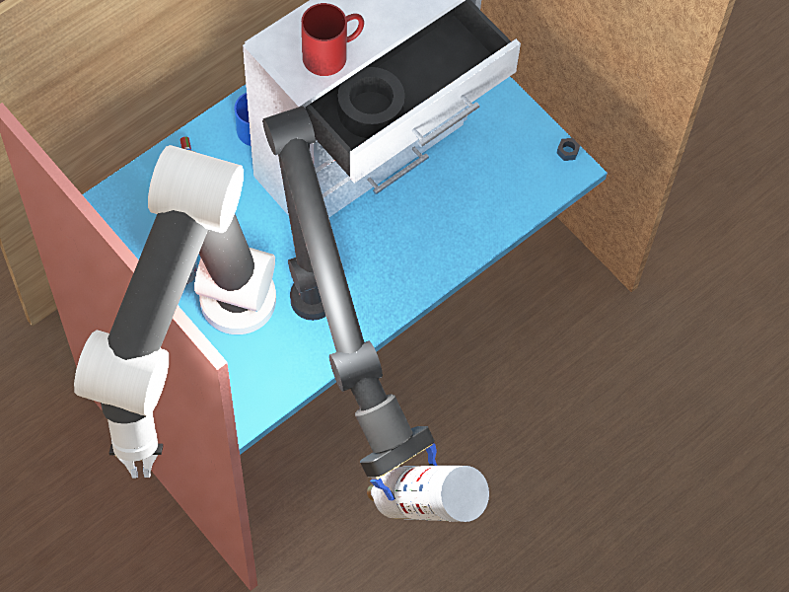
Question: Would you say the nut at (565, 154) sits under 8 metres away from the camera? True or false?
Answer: true

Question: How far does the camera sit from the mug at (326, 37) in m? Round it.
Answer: 3.1 metres

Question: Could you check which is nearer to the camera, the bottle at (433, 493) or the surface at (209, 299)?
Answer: the bottle at (433, 493)

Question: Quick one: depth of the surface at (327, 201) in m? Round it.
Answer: 3.4 metres

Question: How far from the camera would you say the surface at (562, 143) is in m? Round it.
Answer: 3.5 metres

